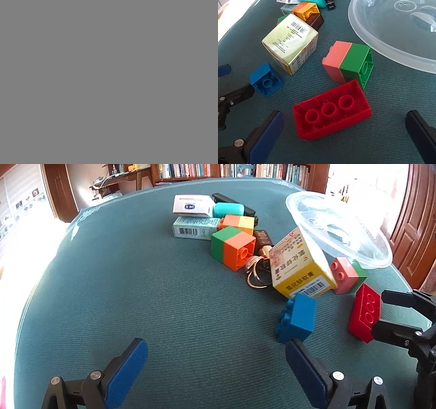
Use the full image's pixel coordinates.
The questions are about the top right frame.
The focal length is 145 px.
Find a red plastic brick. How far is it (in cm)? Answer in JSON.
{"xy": [332, 112], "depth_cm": 11.8}
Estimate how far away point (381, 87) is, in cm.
13.7
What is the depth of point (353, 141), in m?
0.114
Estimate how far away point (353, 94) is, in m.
0.124
